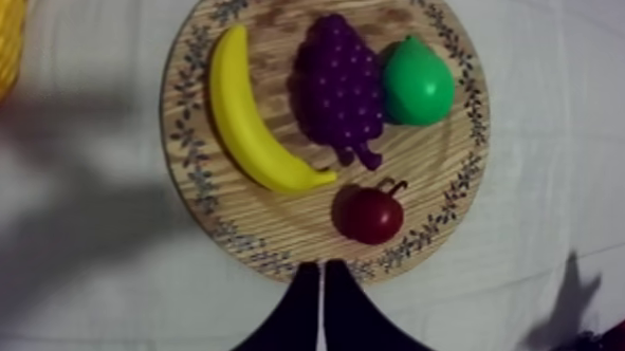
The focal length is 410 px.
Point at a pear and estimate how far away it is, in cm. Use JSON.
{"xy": [418, 74], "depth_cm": 33.6}
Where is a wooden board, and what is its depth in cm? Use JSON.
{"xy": [272, 227], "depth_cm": 35.8}
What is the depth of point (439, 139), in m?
0.402
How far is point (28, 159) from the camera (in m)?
0.298
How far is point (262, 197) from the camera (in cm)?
35.8
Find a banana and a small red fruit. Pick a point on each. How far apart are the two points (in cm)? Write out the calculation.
Banana: pixel (274, 168), depth ~ 32.9 cm
Small red fruit: pixel (373, 213), depth ~ 34.4 cm
Offset across the image ~ 9.0 cm
Depth offset = 34.4 - 32.9 = 1.5 cm
Total distance = sqrt(offset across the image**2 + depth offset**2) = sqrt(9.0**2 + 1.5**2) = 9.1 cm
